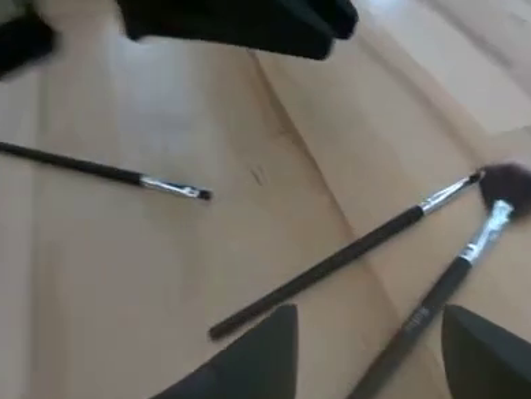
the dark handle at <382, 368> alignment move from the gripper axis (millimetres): 8 to the right, 40 down
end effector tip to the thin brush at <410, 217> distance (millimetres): 99
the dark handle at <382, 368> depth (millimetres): 158
